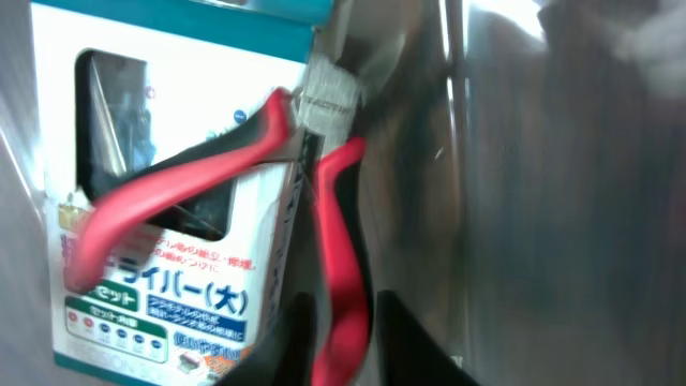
If the gripper wants to line up with the pliers at x=204, y=166, which way should it move laterally?
[A] right
[B] left
B
As the picture shows it, must the box at x=161, y=70 be moved right or left so that it lines up with the unmoving gripper?
[A] right
[B] left
A
In the photo, compared with the box at x=161, y=70, is the pliers at x=204, y=166 down or up?
[A] down
[B] up
A
